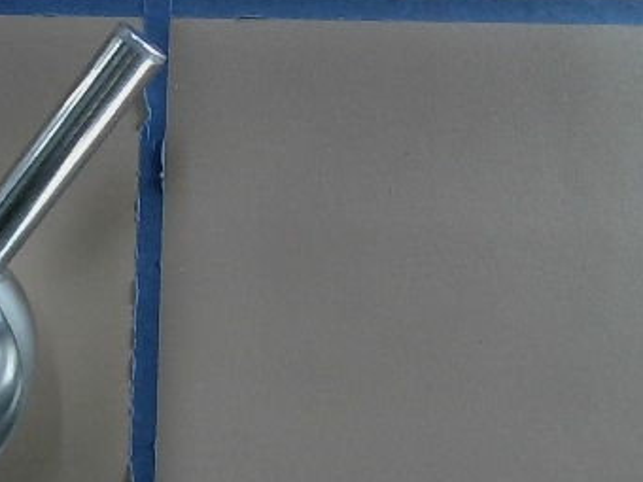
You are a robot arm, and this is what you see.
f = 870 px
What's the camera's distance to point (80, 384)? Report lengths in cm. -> 33.3 centimetres.
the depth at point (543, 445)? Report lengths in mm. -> 340 millimetres.
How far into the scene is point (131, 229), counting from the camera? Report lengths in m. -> 0.331 metres.
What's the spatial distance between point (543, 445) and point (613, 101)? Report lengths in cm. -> 13.1 centimetres.
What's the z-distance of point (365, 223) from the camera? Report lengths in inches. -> 13.1 inches.
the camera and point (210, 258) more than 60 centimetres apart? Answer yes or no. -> No.
